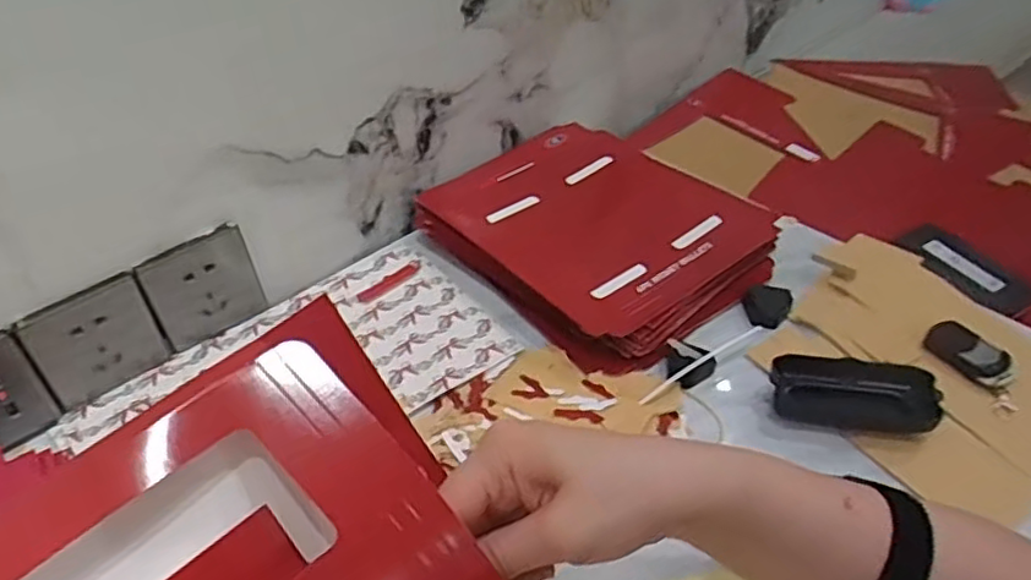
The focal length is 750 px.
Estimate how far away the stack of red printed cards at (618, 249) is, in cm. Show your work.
Edge pixels: (417, 200), (771, 272)
Actual size ≈ 33.4 cm
Size in the image = √((771 - 417)² + (272 - 200)²) = 361 px
Distance from the camera = focal length × actual size / size in the image = 750 × 33.4 / 361 = 69.4 cm
